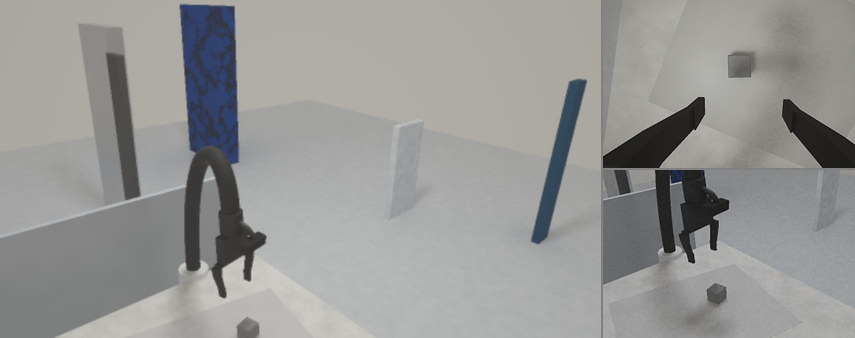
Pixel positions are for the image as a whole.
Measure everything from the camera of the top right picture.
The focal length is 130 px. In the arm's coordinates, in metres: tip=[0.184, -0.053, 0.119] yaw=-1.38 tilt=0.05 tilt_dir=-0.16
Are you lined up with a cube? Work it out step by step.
Cube: at (739, 66)
Going straight down, the gripper lands at: (743, 79)
Error right in the image: about -0.008 m
Error up in the image: about 0.033 m
Image right, in the arm's axes = (cos(yaw), sin(yaw)) = (cos(-1.38), sin(-1.38)) = (0.190, -0.982)
Image up, in the arm's axes = (-sin(yaw), cos(yaw)) = (0.982, 0.190)
Move = error right * image right + error up * image up = -0.008 * (0.190, -0.982) + 0.033 * (0.982, 0.190) = (0.031, 0.014) m
New position = tip + move = (0.184, -0.053) + (0.031, 0.014) = (0.215, -0.039) m
Distance to move = sqrt(0.031^2 + 0.014^2) = 0.034 m
Lined up (within 0.02 m)? 0.034 >= 0.02, so no
